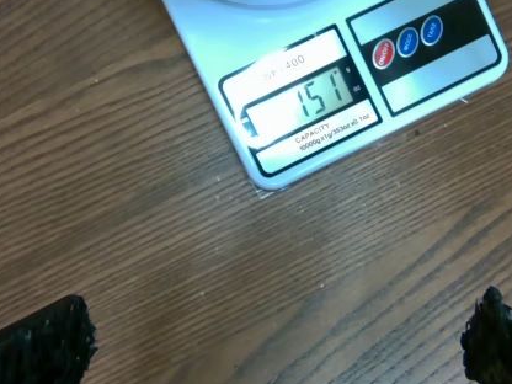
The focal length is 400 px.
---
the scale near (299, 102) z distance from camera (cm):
20
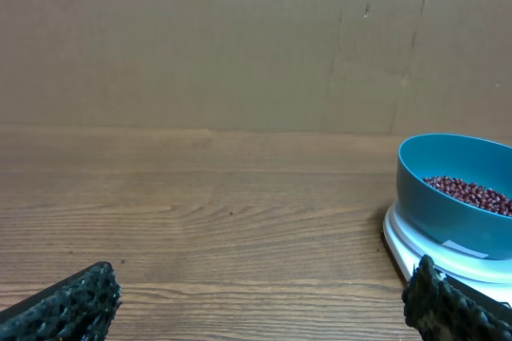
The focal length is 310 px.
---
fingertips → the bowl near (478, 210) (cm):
23
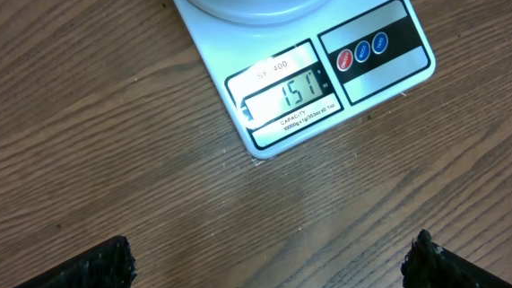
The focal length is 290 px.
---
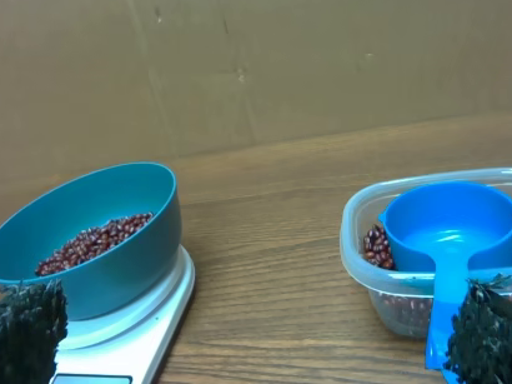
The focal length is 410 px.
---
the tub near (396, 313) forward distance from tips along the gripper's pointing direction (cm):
13
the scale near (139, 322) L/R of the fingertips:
left
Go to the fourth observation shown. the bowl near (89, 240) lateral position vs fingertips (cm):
left: 17
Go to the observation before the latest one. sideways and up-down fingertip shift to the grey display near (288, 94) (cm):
right: 1; up: 2
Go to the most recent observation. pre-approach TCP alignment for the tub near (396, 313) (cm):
right: 9; down: 13
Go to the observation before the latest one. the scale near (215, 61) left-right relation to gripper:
left
